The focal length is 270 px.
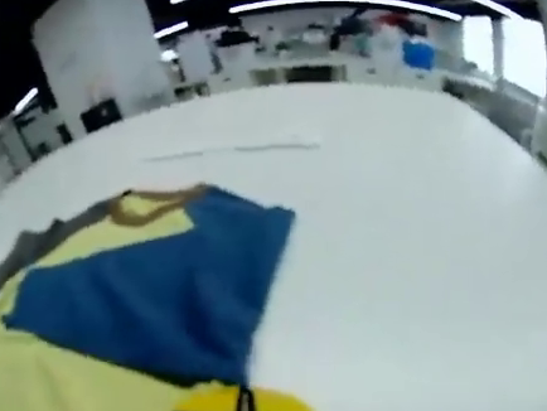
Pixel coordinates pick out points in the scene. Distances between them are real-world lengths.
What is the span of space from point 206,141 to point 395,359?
42.5 centimetres

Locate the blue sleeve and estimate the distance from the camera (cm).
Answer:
(159, 291), 16.8 cm

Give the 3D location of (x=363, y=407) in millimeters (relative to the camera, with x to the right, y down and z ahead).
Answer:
(48, 93, 95)

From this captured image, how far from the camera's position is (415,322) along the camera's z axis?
0.13 metres

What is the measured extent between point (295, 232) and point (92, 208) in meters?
0.29

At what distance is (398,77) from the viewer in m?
1.81

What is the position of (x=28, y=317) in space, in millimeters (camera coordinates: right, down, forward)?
(-239, 94, 158)

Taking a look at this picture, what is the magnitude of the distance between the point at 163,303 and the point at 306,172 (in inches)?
8.03

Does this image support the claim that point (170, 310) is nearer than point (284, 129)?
Yes

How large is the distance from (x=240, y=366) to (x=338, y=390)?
0.05 metres

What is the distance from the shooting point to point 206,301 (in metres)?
0.14

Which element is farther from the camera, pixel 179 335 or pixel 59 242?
pixel 59 242

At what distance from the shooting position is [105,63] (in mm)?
1834

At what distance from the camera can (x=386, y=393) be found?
0.10 m

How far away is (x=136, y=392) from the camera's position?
104mm

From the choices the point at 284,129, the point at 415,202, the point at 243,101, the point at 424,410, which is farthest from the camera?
the point at 243,101

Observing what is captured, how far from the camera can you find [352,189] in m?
0.26

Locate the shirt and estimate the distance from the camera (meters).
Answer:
(64, 405), 0.091 meters

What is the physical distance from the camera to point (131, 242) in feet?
0.74
